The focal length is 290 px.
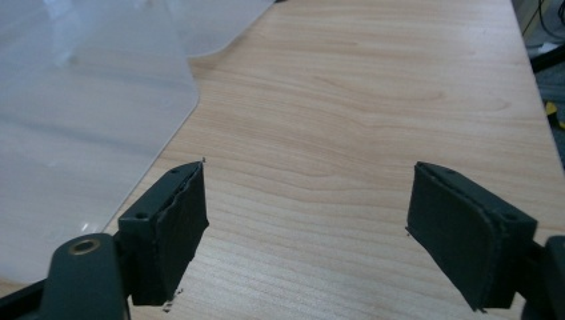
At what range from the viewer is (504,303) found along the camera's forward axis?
2.66 inches

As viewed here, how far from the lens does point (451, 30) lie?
26.9 cm

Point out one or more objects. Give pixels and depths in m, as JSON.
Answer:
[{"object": "box", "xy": [81, 127], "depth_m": 0.230}]

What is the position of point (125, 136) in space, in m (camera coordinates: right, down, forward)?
(-0.118, -0.017, 0.218)

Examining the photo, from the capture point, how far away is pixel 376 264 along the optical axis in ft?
0.469

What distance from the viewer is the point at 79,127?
0.230 metres

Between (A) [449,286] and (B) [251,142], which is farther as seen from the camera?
(B) [251,142]

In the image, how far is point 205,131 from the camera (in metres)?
0.214

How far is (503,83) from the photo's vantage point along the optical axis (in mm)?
216

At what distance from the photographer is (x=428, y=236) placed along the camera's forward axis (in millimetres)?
87

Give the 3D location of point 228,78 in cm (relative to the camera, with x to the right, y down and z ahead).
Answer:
(-4.7, -7.2, 25.4)

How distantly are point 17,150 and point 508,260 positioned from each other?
0.298m

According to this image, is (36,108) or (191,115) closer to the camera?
(191,115)

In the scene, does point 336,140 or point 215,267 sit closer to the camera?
point 215,267

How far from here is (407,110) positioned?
209 mm

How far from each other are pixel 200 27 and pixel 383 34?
19.5 centimetres

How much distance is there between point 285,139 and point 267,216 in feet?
0.197
